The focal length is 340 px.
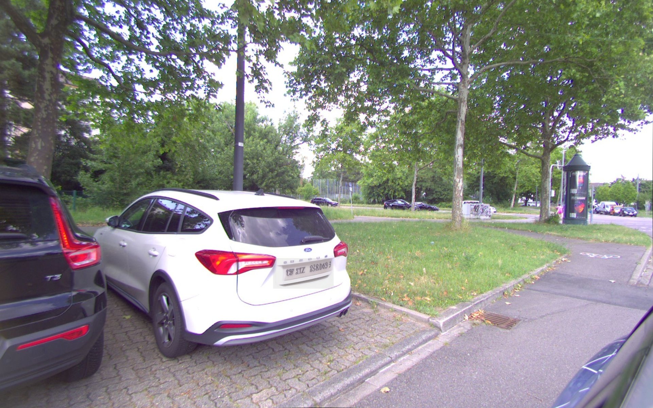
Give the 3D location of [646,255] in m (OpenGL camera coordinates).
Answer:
(8.83, -1.44, -9.19)

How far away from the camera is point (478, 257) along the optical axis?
7290mm

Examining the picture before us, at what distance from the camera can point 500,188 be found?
6369 cm

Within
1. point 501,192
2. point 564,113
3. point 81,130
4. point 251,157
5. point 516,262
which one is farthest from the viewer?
point 501,192

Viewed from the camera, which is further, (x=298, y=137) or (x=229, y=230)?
(x=298, y=137)

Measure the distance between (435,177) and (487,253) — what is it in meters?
63.0

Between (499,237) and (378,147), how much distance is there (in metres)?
26.5

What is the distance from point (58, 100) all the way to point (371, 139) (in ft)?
105

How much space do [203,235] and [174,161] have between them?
22276 mm

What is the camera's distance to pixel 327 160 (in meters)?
41.6

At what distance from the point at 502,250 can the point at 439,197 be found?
57825mm

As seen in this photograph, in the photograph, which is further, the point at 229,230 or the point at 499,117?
the point at 499,117

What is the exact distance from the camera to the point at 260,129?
27414mm

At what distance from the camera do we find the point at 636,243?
11919mm

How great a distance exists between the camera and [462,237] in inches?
430

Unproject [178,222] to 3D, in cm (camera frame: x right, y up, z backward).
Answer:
(-143, -21, -336)

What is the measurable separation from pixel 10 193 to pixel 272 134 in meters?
25.9

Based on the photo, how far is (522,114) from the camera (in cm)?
1660

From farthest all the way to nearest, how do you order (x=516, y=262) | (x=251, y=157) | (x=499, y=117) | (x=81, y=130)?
(x=251, y=157) > (x=499, y=117) > (x=81, y=130) > (x=516, y=262)

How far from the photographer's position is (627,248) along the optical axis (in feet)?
34.5

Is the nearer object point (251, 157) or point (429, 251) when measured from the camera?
point (429, 251)

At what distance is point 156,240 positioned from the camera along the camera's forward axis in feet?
11.2

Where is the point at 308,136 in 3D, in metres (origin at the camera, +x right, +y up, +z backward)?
(-1.08, 4.90, -26.88)
